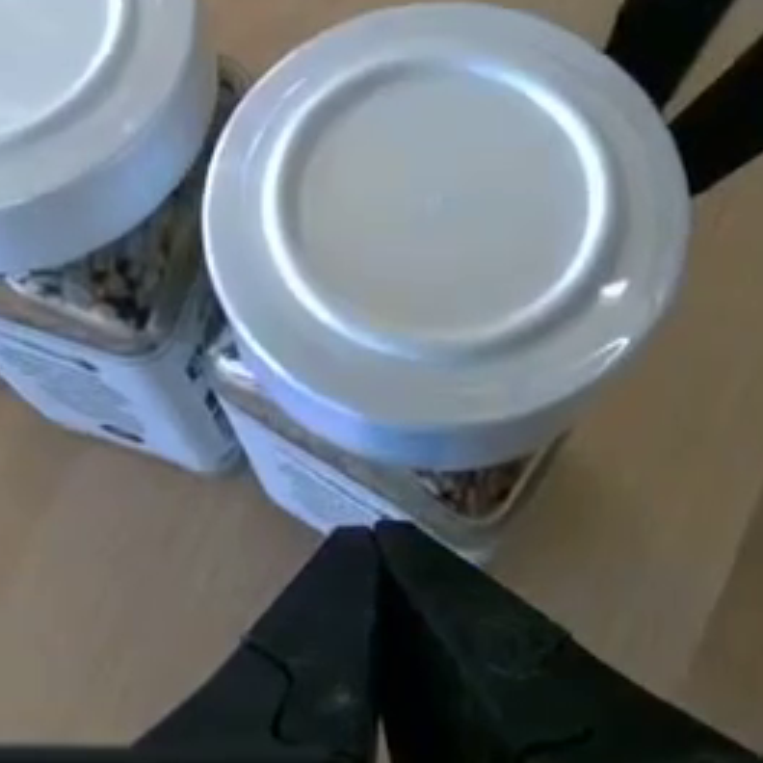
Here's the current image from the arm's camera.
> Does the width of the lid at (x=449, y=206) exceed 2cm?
yes
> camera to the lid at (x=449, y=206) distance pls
about 0.084m
